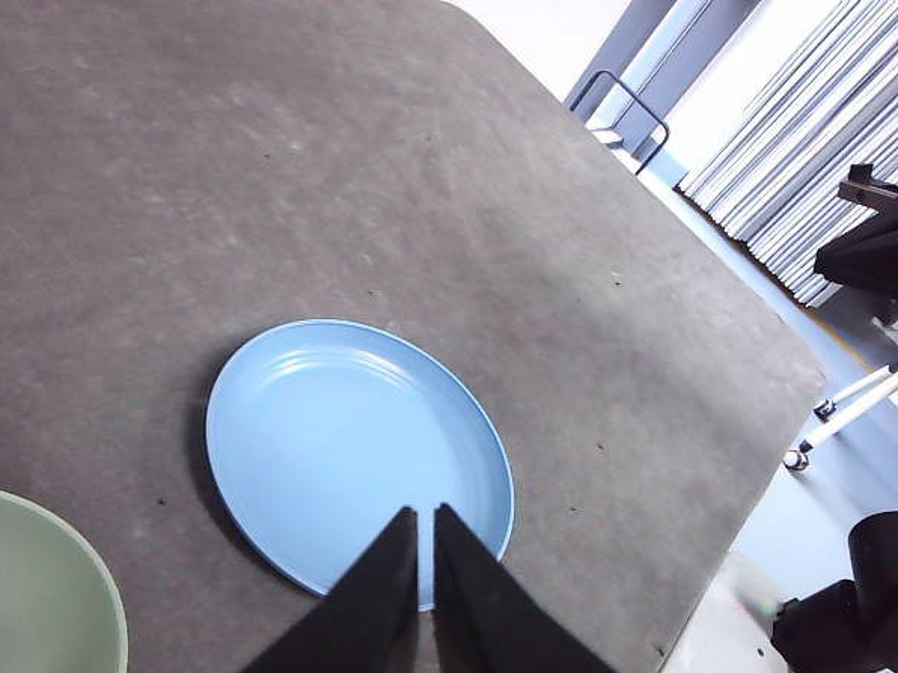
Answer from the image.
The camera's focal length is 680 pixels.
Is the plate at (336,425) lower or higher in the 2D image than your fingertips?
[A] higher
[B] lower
[A]
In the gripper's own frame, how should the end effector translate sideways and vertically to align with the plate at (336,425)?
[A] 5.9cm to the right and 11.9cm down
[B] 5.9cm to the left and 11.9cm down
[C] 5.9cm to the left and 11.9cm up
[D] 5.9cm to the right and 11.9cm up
[B]
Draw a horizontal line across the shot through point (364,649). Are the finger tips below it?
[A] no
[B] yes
[A]
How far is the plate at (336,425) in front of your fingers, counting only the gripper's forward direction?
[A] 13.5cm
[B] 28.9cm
[B]
